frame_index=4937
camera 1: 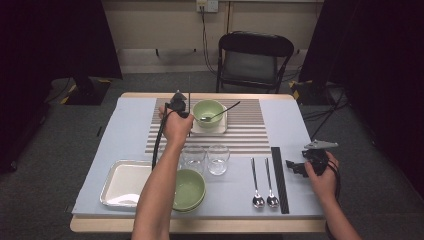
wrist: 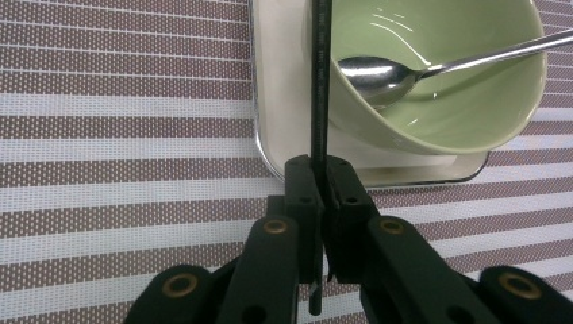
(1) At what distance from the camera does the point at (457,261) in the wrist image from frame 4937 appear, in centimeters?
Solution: 18.9
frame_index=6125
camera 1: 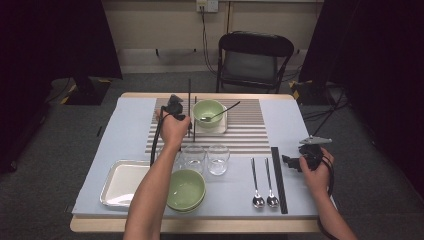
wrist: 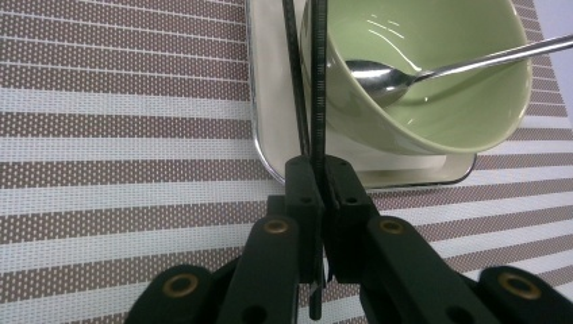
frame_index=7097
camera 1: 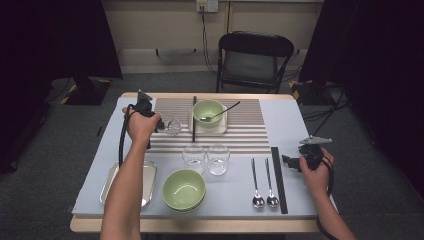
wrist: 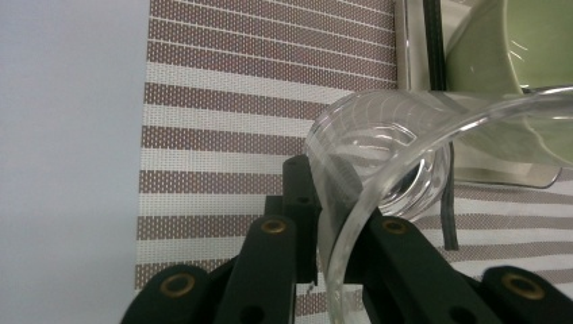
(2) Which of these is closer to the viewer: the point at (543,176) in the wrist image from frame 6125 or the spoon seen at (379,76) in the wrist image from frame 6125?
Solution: spoon seen at (379,76) in the wrist image from frame 6125
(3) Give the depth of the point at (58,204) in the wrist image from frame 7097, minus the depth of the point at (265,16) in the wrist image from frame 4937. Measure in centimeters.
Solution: -4.9
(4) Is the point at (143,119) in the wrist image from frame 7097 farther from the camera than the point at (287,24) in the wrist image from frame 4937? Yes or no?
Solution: No
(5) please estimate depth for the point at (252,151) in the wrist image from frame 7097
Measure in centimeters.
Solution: 16.5
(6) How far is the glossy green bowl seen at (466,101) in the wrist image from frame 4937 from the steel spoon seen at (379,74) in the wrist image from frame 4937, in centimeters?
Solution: 5.7
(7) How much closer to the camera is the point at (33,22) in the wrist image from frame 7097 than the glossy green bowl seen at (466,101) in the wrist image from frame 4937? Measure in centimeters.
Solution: 3.1
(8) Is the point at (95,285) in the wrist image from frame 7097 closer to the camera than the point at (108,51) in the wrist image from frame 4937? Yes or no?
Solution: Yes
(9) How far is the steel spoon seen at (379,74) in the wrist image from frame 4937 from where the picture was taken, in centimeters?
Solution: 15.5
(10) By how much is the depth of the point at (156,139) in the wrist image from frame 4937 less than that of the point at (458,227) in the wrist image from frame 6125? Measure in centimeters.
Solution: 4.7
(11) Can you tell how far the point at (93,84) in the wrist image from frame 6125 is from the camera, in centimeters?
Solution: 14.2
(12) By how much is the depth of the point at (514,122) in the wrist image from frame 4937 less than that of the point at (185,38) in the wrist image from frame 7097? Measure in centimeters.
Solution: 2.7
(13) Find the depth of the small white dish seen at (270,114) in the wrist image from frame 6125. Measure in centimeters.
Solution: 16.8
